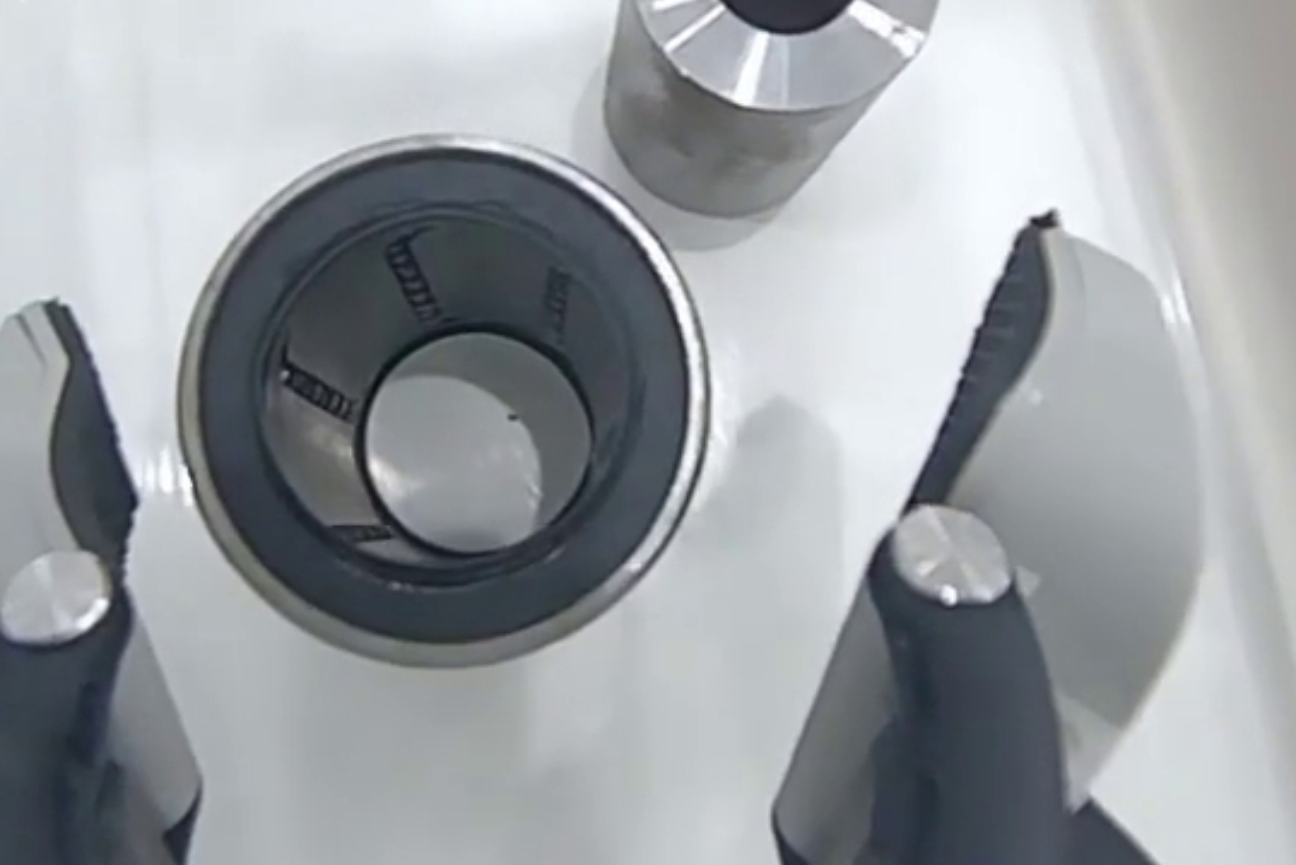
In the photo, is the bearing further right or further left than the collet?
left
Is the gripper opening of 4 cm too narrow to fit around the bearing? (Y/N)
Y
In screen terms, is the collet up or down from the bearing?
up
